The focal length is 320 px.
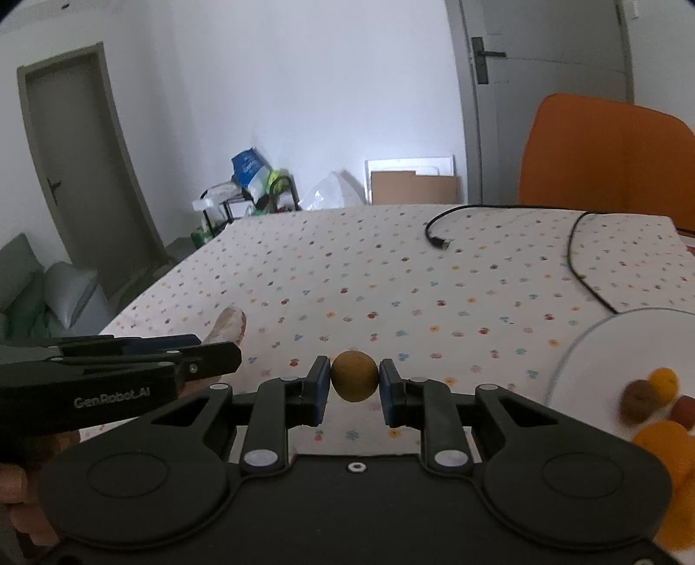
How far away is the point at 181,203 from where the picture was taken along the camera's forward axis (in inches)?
88.42

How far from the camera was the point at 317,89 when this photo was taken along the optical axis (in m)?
1.464

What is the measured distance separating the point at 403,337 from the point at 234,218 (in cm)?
202.7

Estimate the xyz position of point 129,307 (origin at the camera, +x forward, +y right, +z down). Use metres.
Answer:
(0.354, -0.303, 0.026)

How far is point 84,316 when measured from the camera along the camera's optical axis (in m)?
1.079

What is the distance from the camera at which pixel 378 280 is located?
29.9 centimetres

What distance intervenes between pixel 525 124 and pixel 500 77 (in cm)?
24.9

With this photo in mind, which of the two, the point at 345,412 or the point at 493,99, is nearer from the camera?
the point at 345,412

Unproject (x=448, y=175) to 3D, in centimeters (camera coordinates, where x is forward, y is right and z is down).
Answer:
(148.7, 44.9, -55.2)

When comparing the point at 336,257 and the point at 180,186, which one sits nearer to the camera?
the point at 336,257

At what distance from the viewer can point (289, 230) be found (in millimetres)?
449

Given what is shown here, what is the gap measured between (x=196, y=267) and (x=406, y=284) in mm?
295

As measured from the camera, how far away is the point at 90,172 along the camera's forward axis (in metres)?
1.672

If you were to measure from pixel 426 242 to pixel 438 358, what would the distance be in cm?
16.9

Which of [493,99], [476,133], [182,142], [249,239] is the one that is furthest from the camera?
[182,142]

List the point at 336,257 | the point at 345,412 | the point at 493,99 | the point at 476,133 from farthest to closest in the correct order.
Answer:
the point at 476,133
the point at 493,99
the point at 336,257
the point at 345,412

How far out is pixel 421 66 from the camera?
1240 mm

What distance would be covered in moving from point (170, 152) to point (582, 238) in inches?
100.62

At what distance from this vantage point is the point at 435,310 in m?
0.251

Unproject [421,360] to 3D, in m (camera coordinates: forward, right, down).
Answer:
(0.212, 0.043, 0.049)

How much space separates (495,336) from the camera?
0.706 ft

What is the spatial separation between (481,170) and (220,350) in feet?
5.097

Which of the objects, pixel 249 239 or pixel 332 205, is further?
pixel 332 205
